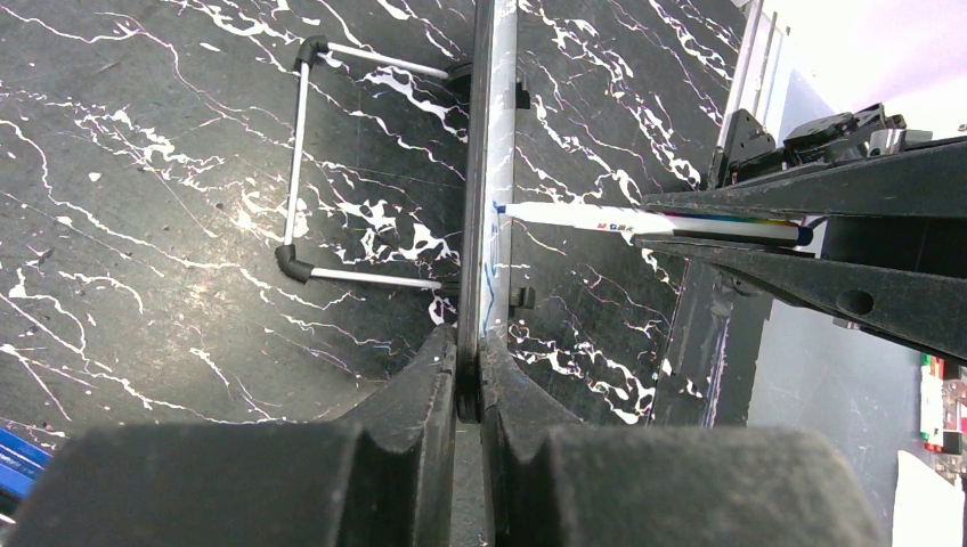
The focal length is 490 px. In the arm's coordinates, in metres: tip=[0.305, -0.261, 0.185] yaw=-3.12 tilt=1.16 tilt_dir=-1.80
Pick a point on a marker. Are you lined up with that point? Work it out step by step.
Marker: at (578, 215)
Going straight down, the gripper lands at: (329, 361)
Gap right in the image ≈ 0.058 m
Gap up in the image ≈ 0.053 m
Image right, in the arm's axes = (cos(yaw), sin(yaw)) = (cos(-3.12), sin(-3.12)) = (-1.000, -0.022)
Image up, in the arm's axes = (-sin(yaw), cos(yaw)) = (0.022, -1.000)
Move = gap right × image right + gap up × image up = 0.058 × (-1.000, -0.022) + 0.053 × (0.022, -1.000) = (-0.057, -0.054) m
New position = tip + move = (0.305, -0.261) + (-0.057, -0.054) = (0.248, -0.315) m
Distance to move = √((-0.057)² + (-0.054)²) = 0.079 m
Lined up (within 0.02 m)? 0.079 ≥ 0.02, so no
